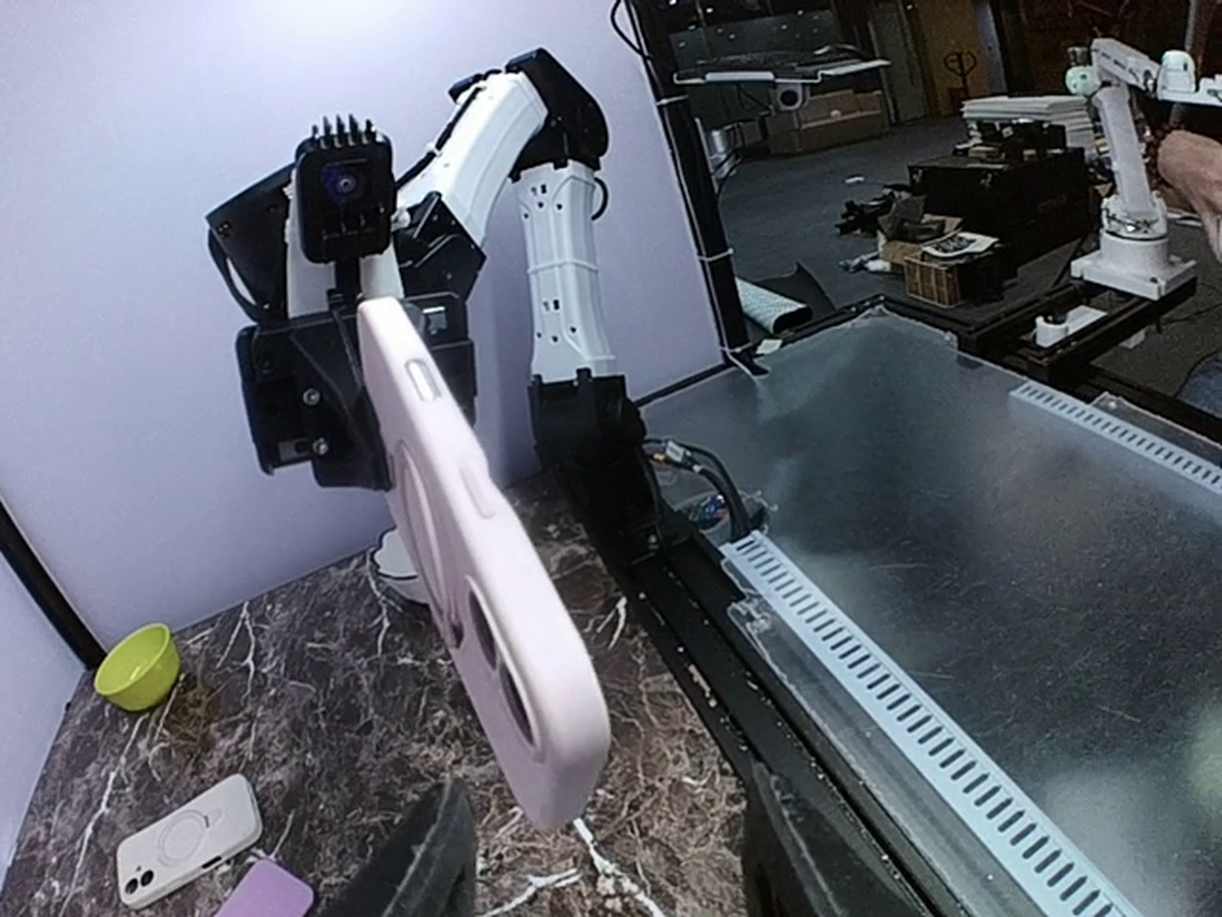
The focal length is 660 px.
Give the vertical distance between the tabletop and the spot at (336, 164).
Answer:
It's 370 mm up.
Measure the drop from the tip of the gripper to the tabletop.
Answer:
The tips are 263 mm up.
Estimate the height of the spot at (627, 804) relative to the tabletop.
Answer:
Its height is 0 mm.
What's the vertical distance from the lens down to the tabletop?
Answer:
The camera is at 352 mm.
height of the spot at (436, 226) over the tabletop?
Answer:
Its height is 323 mm.
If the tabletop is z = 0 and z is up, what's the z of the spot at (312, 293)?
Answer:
It's 326 mm up.
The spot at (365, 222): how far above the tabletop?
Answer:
Its height is 345 mm.
